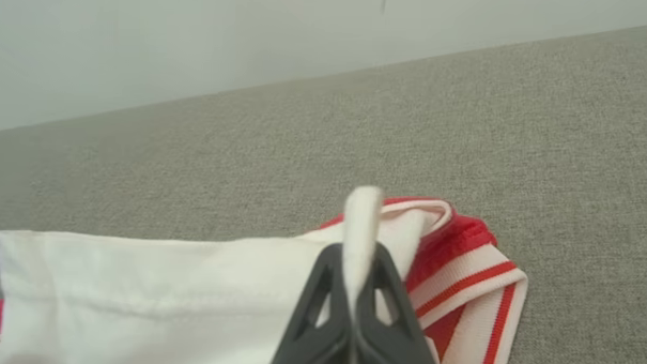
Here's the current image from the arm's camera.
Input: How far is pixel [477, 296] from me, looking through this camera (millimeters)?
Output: 181
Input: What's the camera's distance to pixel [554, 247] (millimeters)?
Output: 191
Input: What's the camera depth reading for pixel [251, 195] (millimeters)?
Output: 285
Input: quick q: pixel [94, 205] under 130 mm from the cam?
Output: no
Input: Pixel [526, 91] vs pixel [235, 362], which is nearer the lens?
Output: pixel [235, 362]
